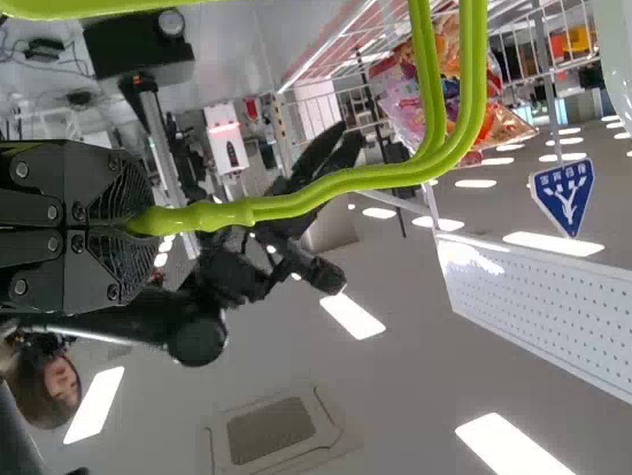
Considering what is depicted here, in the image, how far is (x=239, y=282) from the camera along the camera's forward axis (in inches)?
21.86

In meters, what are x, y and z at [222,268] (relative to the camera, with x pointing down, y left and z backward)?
(0.038, 0.114, -0.550)

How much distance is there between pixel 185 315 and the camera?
0.533 metres

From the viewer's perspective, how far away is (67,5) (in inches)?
11.87

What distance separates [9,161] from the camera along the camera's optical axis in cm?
14.3

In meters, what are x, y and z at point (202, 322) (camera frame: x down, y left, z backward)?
(0.100, 0.134, -0.533)

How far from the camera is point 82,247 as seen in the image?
0.545 feet

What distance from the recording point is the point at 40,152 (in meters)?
0.151

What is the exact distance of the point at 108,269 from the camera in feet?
0.591

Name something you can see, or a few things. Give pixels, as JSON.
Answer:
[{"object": "basket handles", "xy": [322, 189]}]

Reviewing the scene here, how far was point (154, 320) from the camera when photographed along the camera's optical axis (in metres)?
0.529
